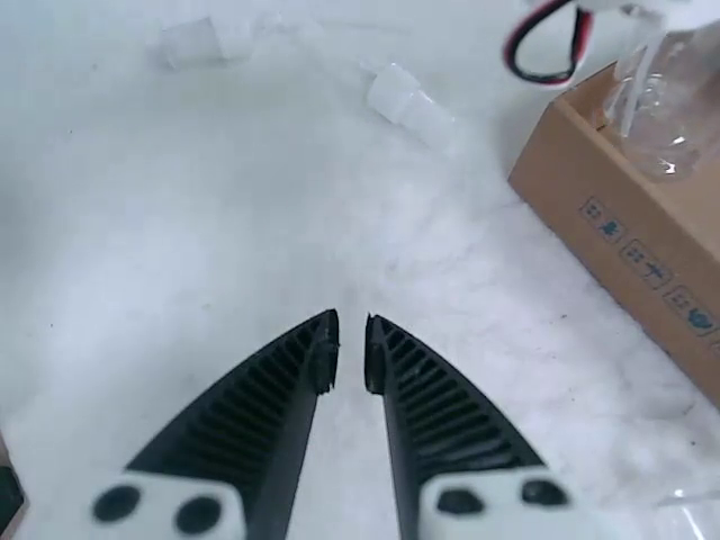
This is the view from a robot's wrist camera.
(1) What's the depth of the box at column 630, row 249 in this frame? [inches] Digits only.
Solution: 7.8
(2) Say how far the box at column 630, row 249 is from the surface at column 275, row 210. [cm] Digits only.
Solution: 14.9
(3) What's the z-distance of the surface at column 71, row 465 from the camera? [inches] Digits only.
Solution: 6.9
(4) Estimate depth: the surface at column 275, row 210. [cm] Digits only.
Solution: 23.1
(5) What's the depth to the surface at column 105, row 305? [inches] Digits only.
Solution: 8.0
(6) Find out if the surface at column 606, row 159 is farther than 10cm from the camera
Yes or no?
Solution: yes
